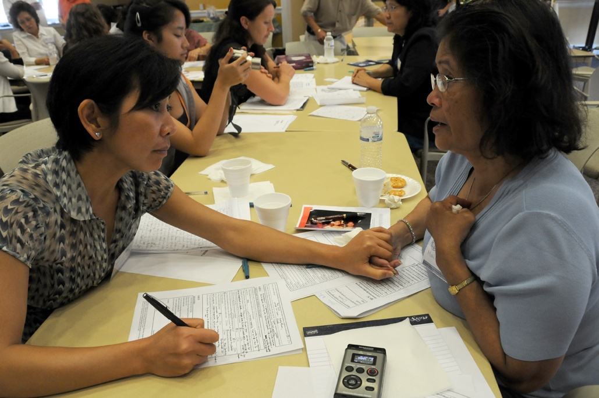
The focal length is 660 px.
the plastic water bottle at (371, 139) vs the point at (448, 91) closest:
point at (448, 91)
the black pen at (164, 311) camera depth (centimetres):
90
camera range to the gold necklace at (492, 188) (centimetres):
100
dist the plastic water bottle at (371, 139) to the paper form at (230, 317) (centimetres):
68
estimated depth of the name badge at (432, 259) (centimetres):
103
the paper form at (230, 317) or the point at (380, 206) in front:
paper form at (230, 317)
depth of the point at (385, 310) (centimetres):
100
